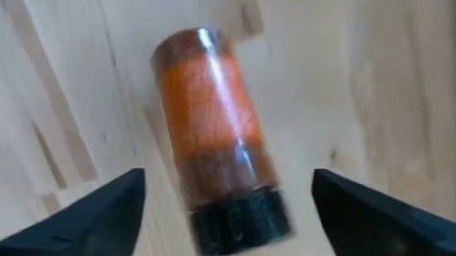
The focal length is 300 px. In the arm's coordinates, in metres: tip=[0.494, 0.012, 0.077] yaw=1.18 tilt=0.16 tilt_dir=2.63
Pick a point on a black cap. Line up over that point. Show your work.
Black cap: at (248, 232)
Spot straight below the gripper: (216, 131)
Offset right in the picture ≈ 0.007 m
Offset up in the picture ≈ -0.021 m
Picture right, in the arm's axes = (cos(yaw), sin(yaw)) = (cos(1.18), sin(1.18)) = (0.381, 0.925)
Picture up, in the arm's axes = (-sin(yaw), cos(yaw)) = (-0.925, 0.381)
Move = offset right * picture right + offset up * picture up = 0.007 * (0.381, 0.925) + (-0.021) * (-0.925, 0.381) = (0.022, -0.002) m
Target = tip + move = (0.494, 0.012) + (0.022, -0.002) = (0.516, 0.010) m
Length of the move = sqrt(0.022^2 + (-0.002)^2) = 0.022 m
Lined up already (within 0.02 m)? 0.022 >= 0.02, so no
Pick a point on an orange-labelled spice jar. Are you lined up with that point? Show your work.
Orange-labelled spice jar: at (191, 72)
Spot straight below the gripper: (216, 131)
Offset right in the picture ≈ -0.015 m
Offset up in the picture ≈ 0.038 m
Picture right, in the arm's axes = (cos(yaw), sin(yaw)) = (cos(1.18), sin(1.18)) = (0.381, 0.925)
Picture up, in the arm's axes = (-sin(yaw), cos(yaw)) = (-0.925, 0.381)
Move = offset right * picture right + offset up * picture up = -0.015 * (0.381, 0.925) + 0.038 * (-0.925, 0.381) = (-0.041, 0.001) m
Target = tip + move = (0.494, 0.012) + (-0.041, 0.001) = (0.453, 0.013) m
Length of the move = sqrt((-0.041)^2 + 0.001^2) = 0.041 m
Lined up (within 0.02 m)? 0.041 >= 0.02, so no
